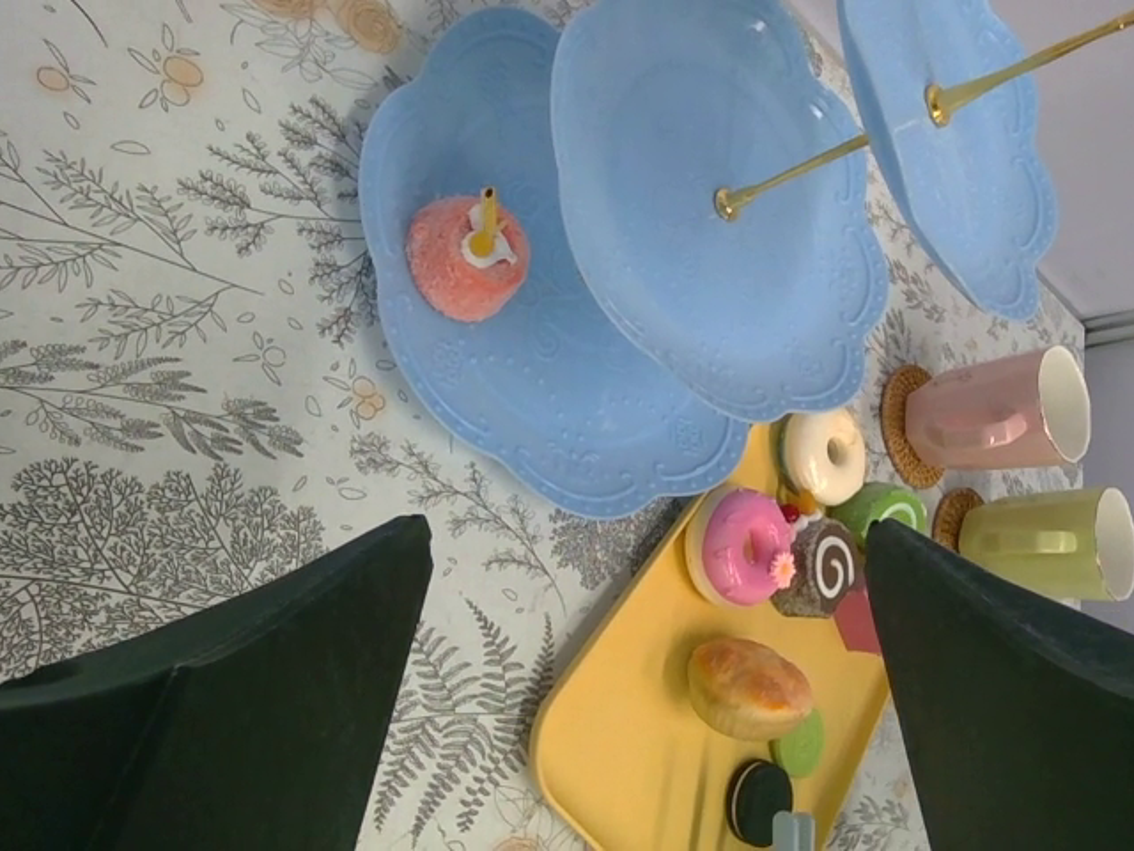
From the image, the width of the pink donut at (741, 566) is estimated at 6.2 cm.
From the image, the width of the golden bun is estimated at 6.2 cm.
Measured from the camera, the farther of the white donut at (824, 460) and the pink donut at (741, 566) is the white donut.
